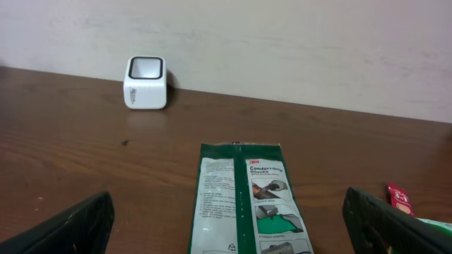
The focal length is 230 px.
The lateral shift required before the jaws line up with the red stick packet is 25.5 cm to the right.
Along the gripper's pointing direction, the red stick packet lies ahead of the fingertips by 18.8 cm.
